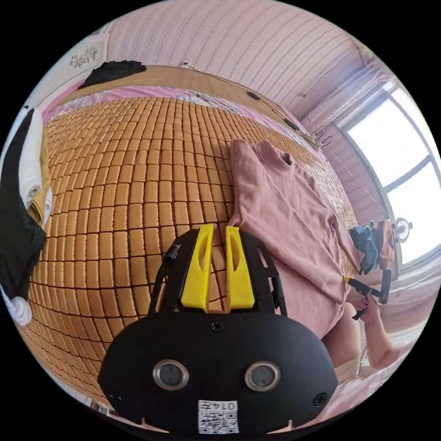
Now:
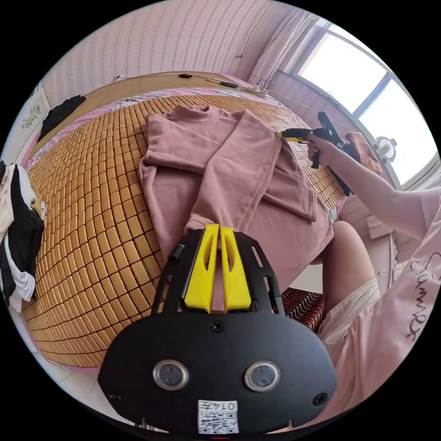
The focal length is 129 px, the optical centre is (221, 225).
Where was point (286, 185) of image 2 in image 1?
[330, 271]
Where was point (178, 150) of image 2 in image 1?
[267, 214]
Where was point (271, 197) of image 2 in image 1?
[321, 286]
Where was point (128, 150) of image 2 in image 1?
[206, 182]
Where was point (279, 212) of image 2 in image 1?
[321, 299]
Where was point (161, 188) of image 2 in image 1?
hidden
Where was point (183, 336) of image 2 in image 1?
on the gripper
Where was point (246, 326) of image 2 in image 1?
on the gripper
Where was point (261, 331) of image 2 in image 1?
on the gripper
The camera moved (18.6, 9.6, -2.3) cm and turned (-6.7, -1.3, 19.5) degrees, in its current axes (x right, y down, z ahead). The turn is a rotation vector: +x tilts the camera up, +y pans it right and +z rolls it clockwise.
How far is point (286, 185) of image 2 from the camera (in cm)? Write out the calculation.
Same point in image 1: (330, 271)
Lens distortion: too large to triangulate
Depth ≈ 31.8 cm
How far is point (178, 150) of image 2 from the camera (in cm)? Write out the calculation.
Same point in image 1: (267, 214)
Lens distortion: too large to triangulate
Depth ≈ 26.9 cm
